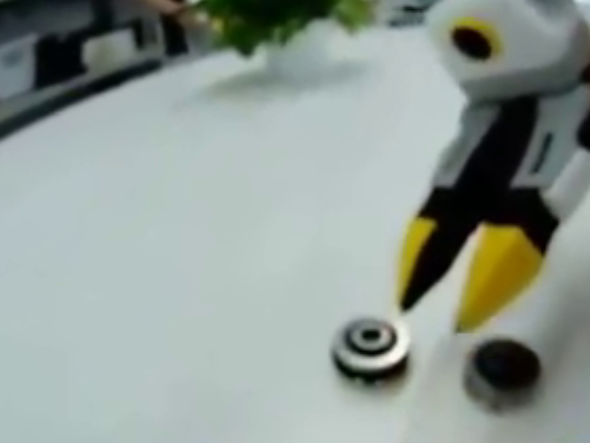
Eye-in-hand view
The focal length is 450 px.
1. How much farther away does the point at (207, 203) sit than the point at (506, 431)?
About 0.26 m further away.
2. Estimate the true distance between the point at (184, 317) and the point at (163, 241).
I'd say 0.11 m.
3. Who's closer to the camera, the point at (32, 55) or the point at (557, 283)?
The point at (557, 283) is the nearer one.
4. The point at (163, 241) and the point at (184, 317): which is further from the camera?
Probably the point at (163, 241).
